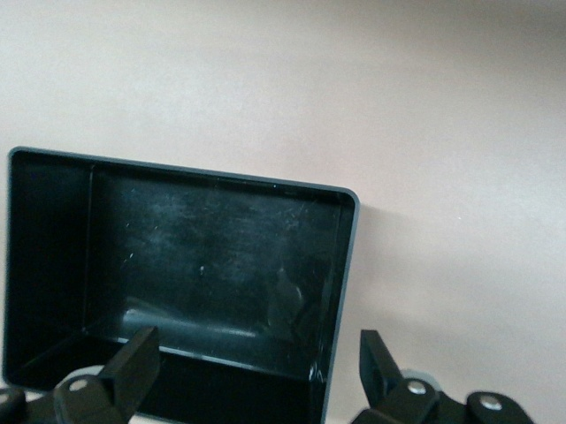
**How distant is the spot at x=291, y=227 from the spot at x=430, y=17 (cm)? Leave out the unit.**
26.0

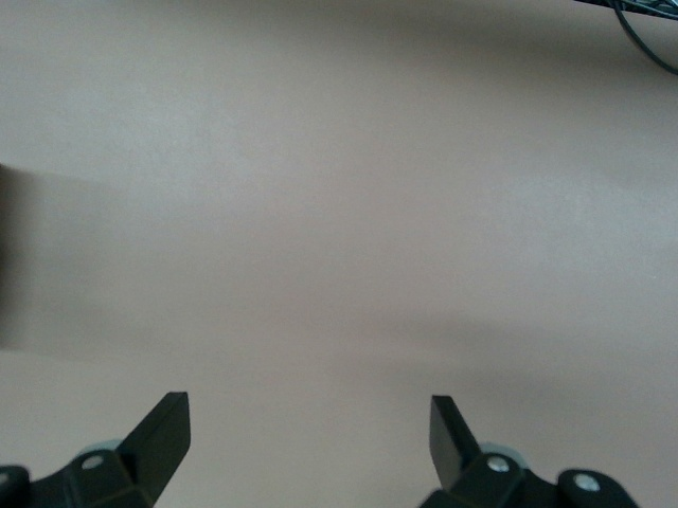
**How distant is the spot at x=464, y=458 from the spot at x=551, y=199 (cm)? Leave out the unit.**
52.5

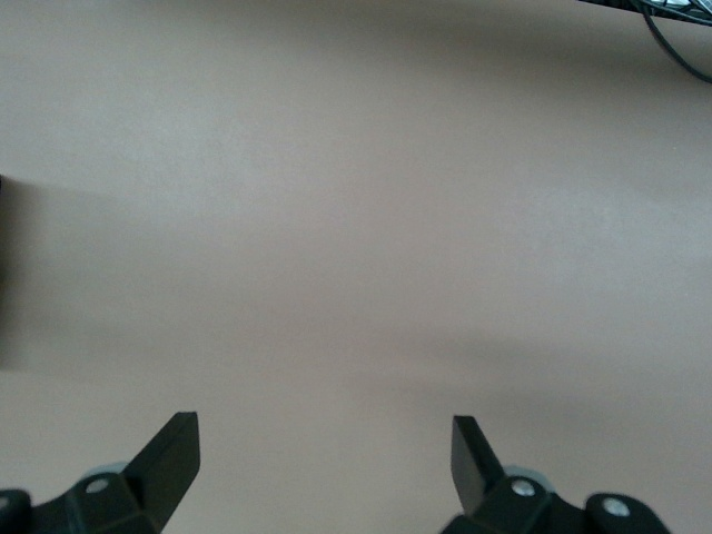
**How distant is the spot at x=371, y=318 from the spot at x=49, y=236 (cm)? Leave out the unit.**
43.2

